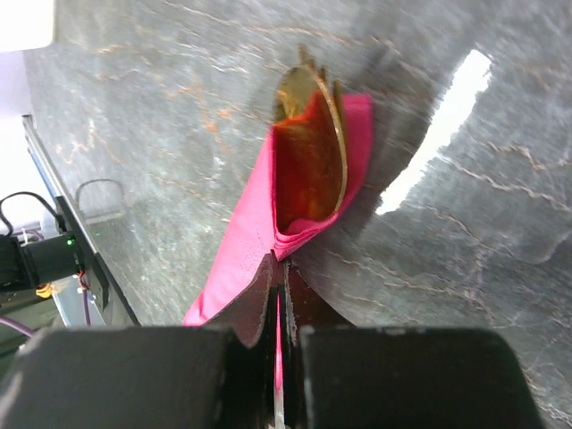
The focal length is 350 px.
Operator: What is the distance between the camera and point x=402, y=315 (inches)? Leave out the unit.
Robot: 5.3
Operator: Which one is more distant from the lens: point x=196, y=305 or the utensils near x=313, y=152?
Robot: point x=196, y=305
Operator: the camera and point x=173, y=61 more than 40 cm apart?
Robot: no
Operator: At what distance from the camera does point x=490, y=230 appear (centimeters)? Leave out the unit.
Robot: 10.5
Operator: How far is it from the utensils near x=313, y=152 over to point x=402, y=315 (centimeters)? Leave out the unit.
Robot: 7.3
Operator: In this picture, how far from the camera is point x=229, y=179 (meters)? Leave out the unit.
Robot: 0.200
